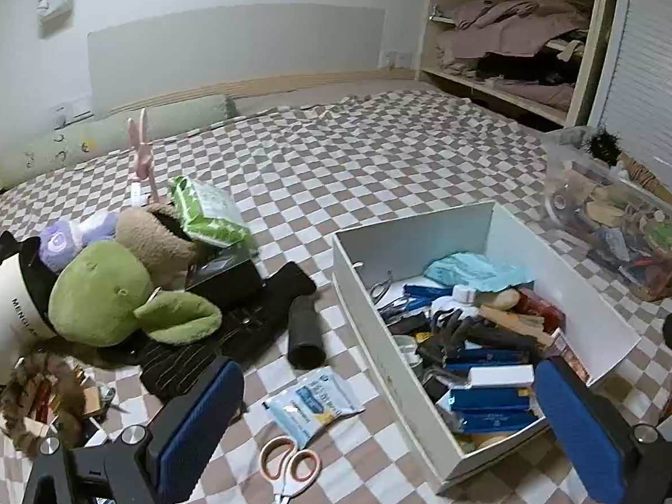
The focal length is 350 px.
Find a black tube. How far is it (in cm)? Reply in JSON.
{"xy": [303, 330], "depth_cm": 40.5}
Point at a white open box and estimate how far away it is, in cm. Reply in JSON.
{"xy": [418, 239], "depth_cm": 50.0}
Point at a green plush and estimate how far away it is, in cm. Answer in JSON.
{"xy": [111, 295], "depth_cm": 33.1}
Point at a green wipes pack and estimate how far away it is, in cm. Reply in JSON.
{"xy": [207, 210], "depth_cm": 48.0}
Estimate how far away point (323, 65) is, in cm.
124.0
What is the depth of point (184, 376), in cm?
33.5
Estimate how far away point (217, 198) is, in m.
0.530
